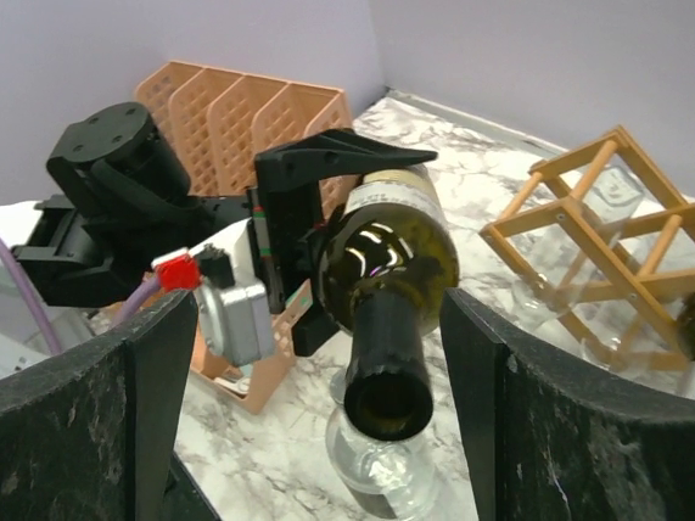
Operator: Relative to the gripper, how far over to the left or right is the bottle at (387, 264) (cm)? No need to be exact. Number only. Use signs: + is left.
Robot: -3
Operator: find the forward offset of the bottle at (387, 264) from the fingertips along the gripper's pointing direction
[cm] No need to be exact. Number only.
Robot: 6
